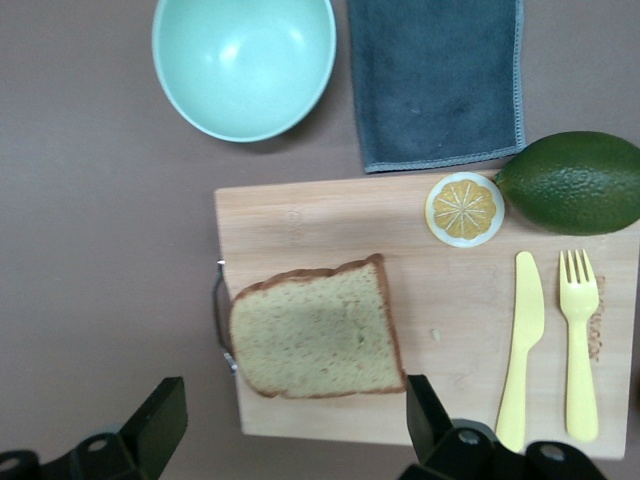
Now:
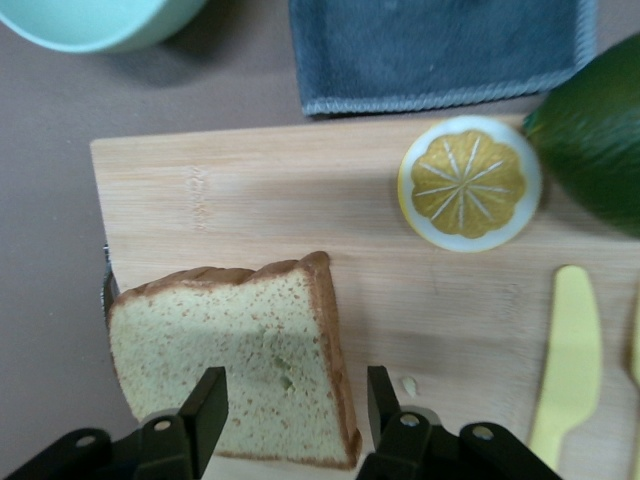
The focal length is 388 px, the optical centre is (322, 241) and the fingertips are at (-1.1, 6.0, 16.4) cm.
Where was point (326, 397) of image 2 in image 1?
[387, 344]
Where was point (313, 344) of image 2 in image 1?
[379, 310]
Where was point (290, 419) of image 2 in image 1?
[362, 363]
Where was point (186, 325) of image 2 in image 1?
[291, 307]
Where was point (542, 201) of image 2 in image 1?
[505, 216]
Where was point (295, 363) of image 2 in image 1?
[367, 324]
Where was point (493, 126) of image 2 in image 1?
[477, 177]
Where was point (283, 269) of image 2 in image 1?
[358, 264]
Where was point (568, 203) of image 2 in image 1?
[519, 216]
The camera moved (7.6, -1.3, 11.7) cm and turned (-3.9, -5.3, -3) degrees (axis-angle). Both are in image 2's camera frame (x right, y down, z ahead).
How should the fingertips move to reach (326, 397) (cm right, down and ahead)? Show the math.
In image 1: (387, 344)
Lens distortion: small
With the camera's turn undone = (387, 344) rotated by (3.9, 5.3, 3) degrees = (418, 322)
Shift in x = 418 − 326 = 92 px
Pixels from centre = 418 − 322 = 96 px
Depth = (focal length × move right − pixels from centre × move ahead) / shift = (388 × 7.6 − 96 × 11.7) / 92 = (2948.8 − 1123.2) / 92 = 1825.6 / 92 = 19.8 cm
Right of the camera = (x − centre x) × depth / focal length = (326 − 322) × 19.8 / 388 = 0.2 cm
Down from the camera = (y − centre y) × depth / focal length = (397 − 241) × 19.8 / 388 = 8.0 cm
From the fingertips = (right, down, depth) − fingertips = (0.2, 8.0, 19.8) − (-1.1, 6.0, 16.4) = (1.3, 2.0, 3.4) cm
Would the fingertips close on that exact spot? no
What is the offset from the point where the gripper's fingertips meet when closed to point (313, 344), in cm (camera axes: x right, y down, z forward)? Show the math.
In image 1: (379, 310)
Lens distortion: small
With the camera's turn undone = (379, 310) rotated by (3.9, 5.3, 3) degrees = (412, 288)
Shift in x = 412 − 313 = 99 px
Pixels from centre = 412 − 322 = 90 px
Depth = (focal length × move right − pixels from centre × move ahead) / shift = (388 × 7.6 − 90 × 11.7) / 99 = (2948.8 − 1053) / 99 = 1895.8 / 99 = 19.1 cm
Right of the camera = (x − centre x) × depth / focal length = (313 − 322) × 19.1 / 388 = -0.4 cm
Down from the camera = (y − centre y) × depth / focal length = (344 − 241) × 19.1 / 388 = 5.1 cm
From the fingertips = (right, down, depth) − fingertips = (-0.4, 5.1, 19.1) − (-1.1, 6.0, 16.4) = (0.7, -0.9, 2.7) cm
Would the fingertips close on that exact spot? no
